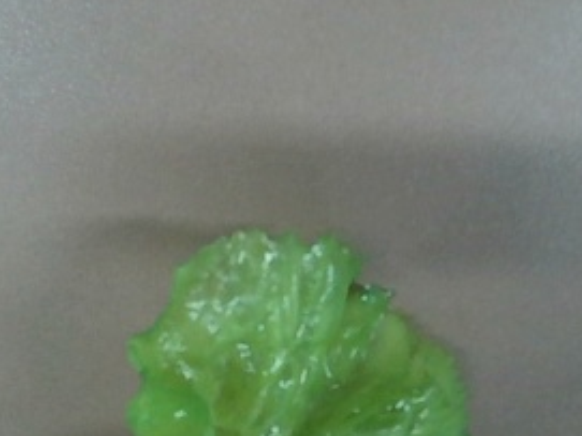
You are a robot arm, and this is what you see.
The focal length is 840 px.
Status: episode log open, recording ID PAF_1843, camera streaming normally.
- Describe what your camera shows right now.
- A crinkled, shiny green object that looks like a lettuce leaf rests on a plain greyish-brown surface.
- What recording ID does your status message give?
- It's PAF_1843.
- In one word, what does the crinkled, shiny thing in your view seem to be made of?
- Lettuce
- How far from the camera would you say the lettuce seen at [301, 409] is? No need to be exact.
- 17cm, roughly.
- Can you see whether point [441, 323] or point [243, 376] is farther from the camera?
- Point [441, 323], it's more distant.
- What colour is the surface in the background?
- It is a greyish brown.
